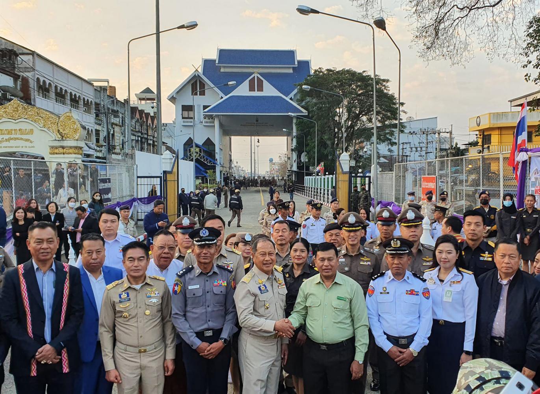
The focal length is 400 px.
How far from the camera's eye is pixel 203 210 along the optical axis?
19703mm

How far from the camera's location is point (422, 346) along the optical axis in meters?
3.37

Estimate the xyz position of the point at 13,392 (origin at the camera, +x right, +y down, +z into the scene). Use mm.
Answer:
(-2664, 2025, 4152)

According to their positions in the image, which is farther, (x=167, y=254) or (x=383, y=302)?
(x=167, y=254)

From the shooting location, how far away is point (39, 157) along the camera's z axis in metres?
15.2

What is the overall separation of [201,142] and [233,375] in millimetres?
49904

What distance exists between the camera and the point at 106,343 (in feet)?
10.6

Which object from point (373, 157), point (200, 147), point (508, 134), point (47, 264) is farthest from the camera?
point (200, 147)

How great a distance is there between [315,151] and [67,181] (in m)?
29.9

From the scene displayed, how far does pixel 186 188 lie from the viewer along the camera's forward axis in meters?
24.7

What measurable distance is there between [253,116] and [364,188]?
32390 mm

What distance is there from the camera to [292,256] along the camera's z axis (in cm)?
409

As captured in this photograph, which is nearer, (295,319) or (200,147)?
(295,319)

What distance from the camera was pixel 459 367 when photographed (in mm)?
3506

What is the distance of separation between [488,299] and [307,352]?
5.31 ft

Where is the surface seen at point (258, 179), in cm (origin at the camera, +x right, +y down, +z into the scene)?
(-224, -339, 7575)

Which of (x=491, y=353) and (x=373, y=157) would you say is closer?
(x=491, y=353)

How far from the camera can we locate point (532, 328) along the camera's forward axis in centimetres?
315

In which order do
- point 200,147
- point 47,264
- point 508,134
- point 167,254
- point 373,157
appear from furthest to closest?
point 200,147, point 508,134, point 373,157, point 167,254, point 47,264

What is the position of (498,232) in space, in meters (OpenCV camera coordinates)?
(4.87, 0.76, 8.53)

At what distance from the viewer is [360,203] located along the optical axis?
1694 cm

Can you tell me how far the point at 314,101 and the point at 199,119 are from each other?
67.9ft

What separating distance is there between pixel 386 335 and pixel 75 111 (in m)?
33.9
